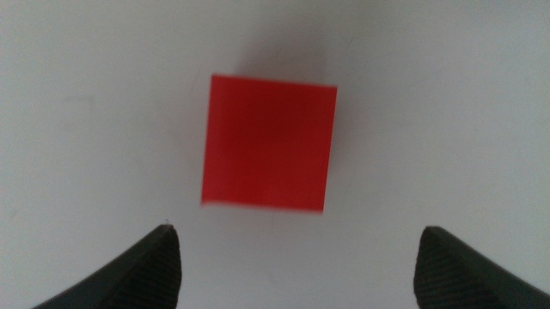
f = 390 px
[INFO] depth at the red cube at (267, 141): 0.154 m
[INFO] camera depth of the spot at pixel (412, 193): 0.205 m
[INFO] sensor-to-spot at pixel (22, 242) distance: 0.205 m
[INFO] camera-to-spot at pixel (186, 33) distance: 0.192 m
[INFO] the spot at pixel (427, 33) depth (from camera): 0.195 m
